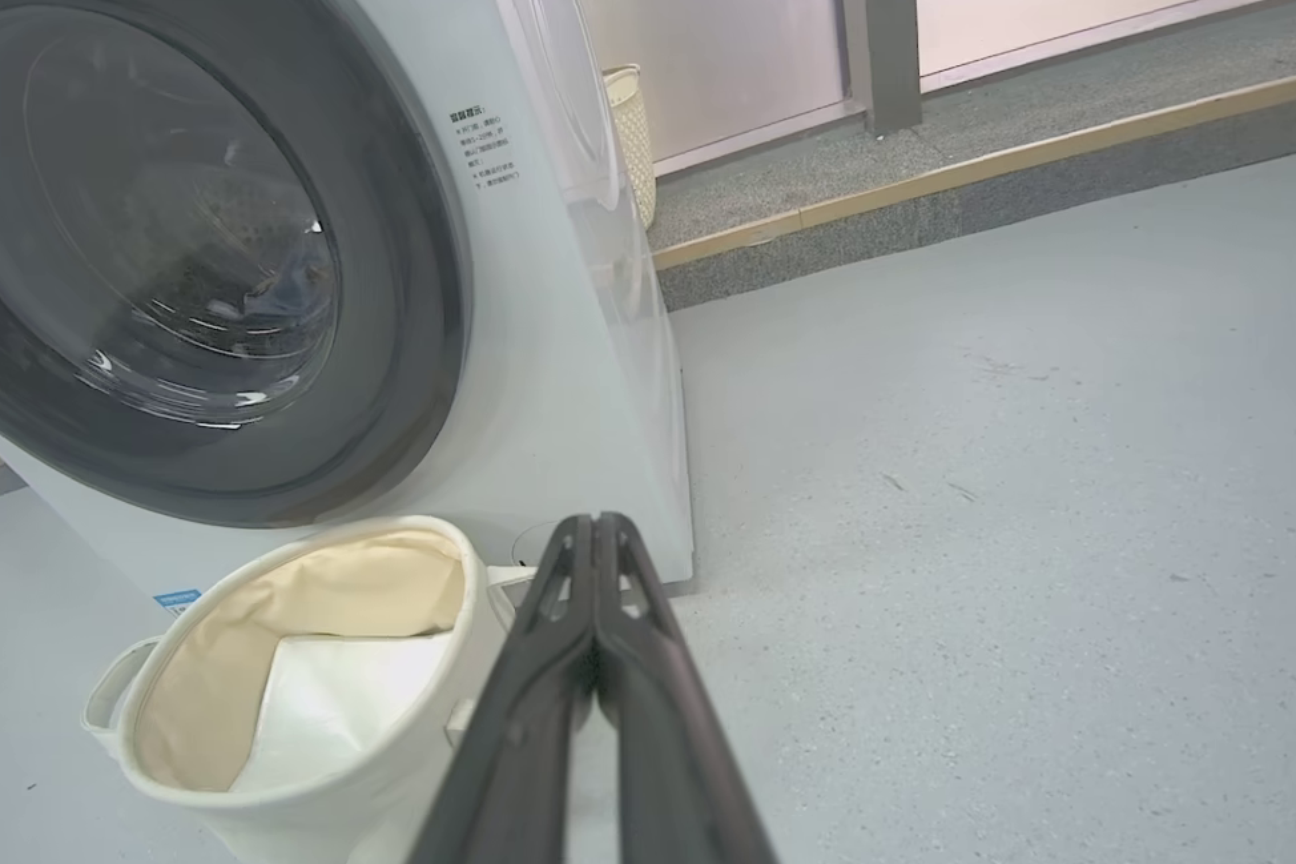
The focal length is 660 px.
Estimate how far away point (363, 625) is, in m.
0.637
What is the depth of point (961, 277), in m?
0.969
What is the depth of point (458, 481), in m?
0.585
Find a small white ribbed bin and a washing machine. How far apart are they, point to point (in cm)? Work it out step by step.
Small white ribbed bin: at (277, 716), depth ~ 59.1 cm
Washing machine: at (212, 207), depth ~ 49.1 cm
Gap across the image ~ 42.8 cm
Depth gap = 59.1 - 49.1 = 10.0 cm
Straight-line distance = sqrt(gap across the image**2 + depth gap**2) = sqrt(42.8**2 + 10.0**2) = 44.0 cm
